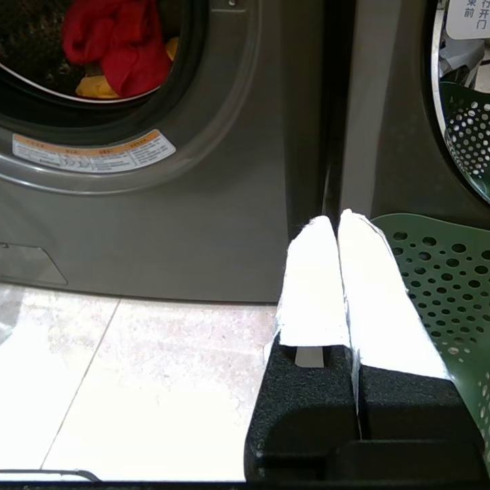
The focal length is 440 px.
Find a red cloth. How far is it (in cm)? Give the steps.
Pixel: (111, 31)
Edges: (63, 48), (165, 48)
Size in the image = 165 - 63 = 102 px
True size: about 15.1 cm
Depth = focal length * true size / size in the image = 440 * 15.1 / 102 = 65.1 cm
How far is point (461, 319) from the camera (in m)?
0.68
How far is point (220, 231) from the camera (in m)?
0.69
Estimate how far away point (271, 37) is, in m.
0.45
